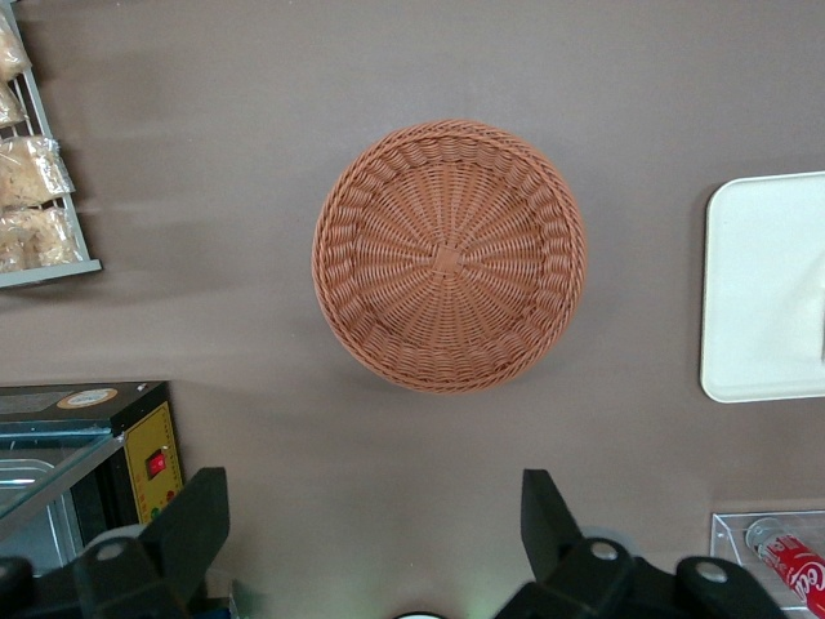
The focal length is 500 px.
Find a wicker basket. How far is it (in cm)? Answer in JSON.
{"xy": [447, 252], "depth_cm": 57.6}
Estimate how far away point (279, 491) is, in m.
0.669
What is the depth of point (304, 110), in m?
0.561
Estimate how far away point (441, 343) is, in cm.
59.9
